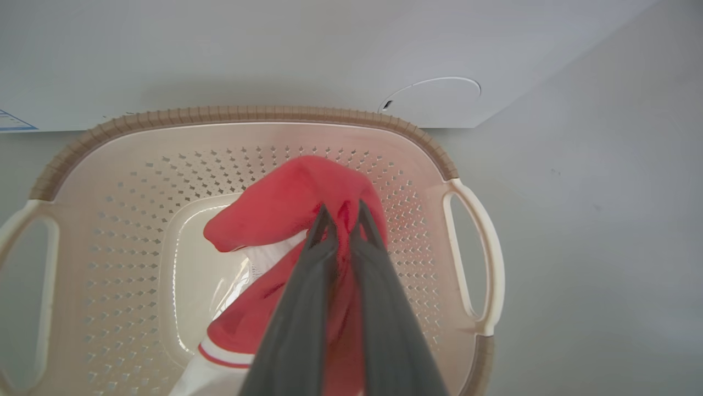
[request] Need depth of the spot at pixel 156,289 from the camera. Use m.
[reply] It's about 0.277 meters away.
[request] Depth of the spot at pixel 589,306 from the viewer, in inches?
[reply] Somewhere near 15.2 inches.
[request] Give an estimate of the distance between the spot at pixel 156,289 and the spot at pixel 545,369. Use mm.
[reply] I'd say 491 millimeters.
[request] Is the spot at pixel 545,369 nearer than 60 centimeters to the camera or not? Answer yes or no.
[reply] yes
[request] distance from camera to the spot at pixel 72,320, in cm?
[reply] It's about 17.8 centimeters away.
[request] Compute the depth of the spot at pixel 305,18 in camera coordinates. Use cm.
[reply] It's roughly 17.8 centimeters from the lens.
